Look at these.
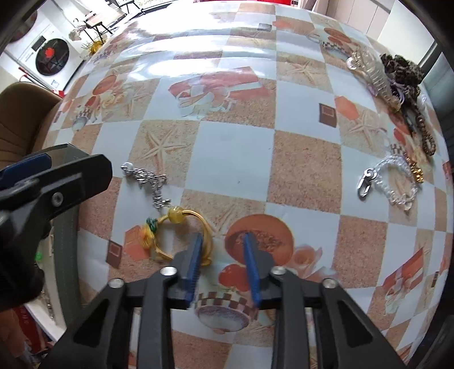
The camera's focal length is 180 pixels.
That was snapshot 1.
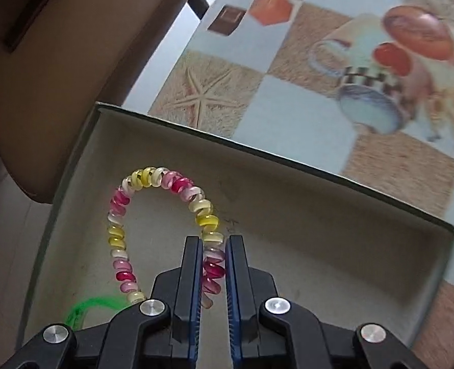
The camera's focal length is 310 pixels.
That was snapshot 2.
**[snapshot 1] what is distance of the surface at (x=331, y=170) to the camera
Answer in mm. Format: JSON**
{"result_mm": 132}

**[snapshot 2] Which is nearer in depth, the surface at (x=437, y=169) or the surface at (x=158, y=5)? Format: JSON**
{"result": "surface at (x=437, y=169)"}

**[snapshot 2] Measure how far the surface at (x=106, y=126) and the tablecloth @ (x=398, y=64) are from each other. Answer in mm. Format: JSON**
{"result_mm": 187}

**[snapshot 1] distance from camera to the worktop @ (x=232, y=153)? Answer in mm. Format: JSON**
{"result_mm": 143}

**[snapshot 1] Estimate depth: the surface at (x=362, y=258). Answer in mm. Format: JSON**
{"result_mm": 111}

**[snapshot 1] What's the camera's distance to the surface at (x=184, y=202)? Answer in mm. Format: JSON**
{"result_mm": 137}

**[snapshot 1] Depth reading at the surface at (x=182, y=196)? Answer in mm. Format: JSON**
{"result_mm": 138}

